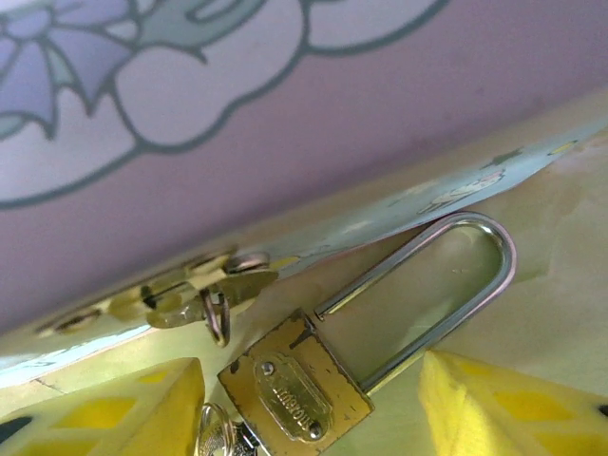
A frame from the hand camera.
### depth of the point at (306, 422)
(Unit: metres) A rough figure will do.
0.09

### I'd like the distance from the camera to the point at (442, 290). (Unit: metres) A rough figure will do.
0.10

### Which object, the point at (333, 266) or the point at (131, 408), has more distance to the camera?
point at (333, 266)

